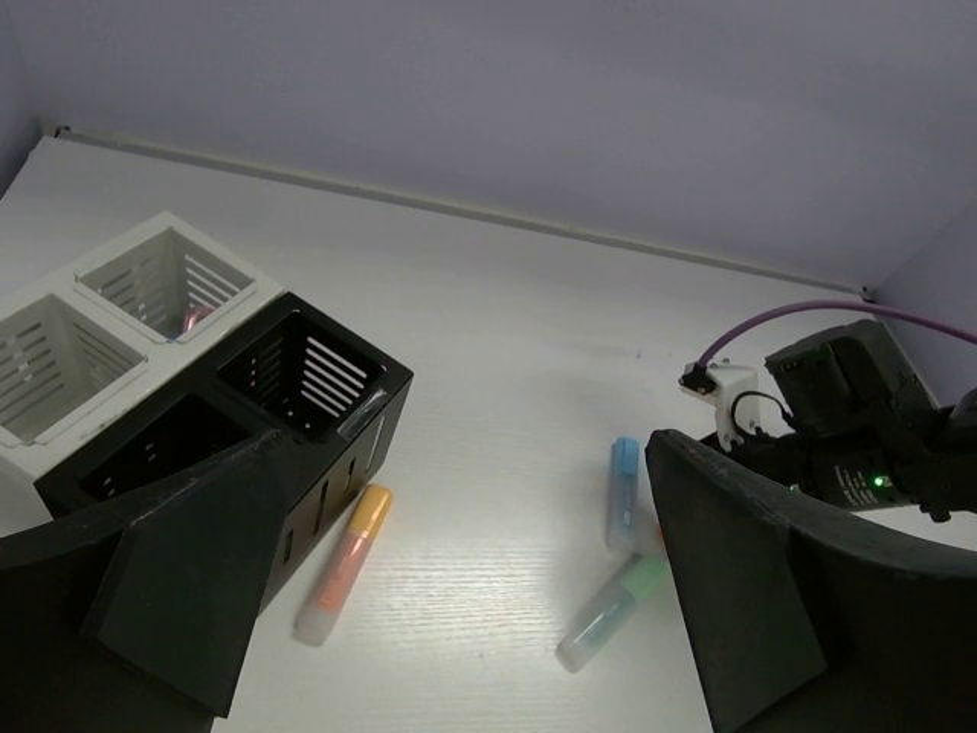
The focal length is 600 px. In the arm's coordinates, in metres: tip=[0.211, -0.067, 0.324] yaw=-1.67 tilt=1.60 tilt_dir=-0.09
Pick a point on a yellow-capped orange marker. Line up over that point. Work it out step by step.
Yellow-capped orange marker: pixel (321, 611)
Spot straight below the gripper: (342, 710)
Gap right in the image ≈ -0.024 m
Gap up in the image ≈ 0.057 m
Image right, in the arm's axes = (cos(yaw), sin(yaw)) = (cos(-1.67), sin(-1.67)) = (-0.099, -0.995)
Image up, in the arm's axes = (-sin(yaw), cos(yaw)) = (0.995, -0.099)
Move = gap right · image right + gap up · image up = -0.024 · (-0.099, -0.995) + 0.057 · (0.995, -0.099) = (0.059, 0.018) m
Goal = tip + move = (0.211, -0.067) + (0.059, 0.018) = (0.270, -0.049) m
Length of the move = √(0.059² + 0.018²) = 0.062 m
Lined up to begin with (within 0.02 m)? 0.062 ≥ 0.02, so no
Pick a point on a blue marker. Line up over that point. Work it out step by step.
Blue marker: pixel (626, 454)
Spot straight below the gripper: (342, 710)
Gap right in the image ≈ 0.228 m
Gap up in the image ≈ 0.225 m
Image right, in the arm's axes = (cos(yaw), sin(yaw)) = (cos(-1.67), sin(-1.67)) = (-0.099, -0.995)
Image up, in the arm's axes = (-sin(yaw), cos(yaw)) = (0.995, -0.099)
Move = gap right · image right + gap up · image up = 0.228 · (-0.099, -0.995) + 0.225 · (0.995, -0.099) = (0.201, -0.249) m
Goal = tip + move = (0.211, -0.067) + (0.201, -0.249) = (0.412, -0.316) m
Length of the move = √(0.201² + (-0.249)²) = 0.320 m
Lined up to begin with (within 0.02 m)? 0.320 ≥ 0.02, so no
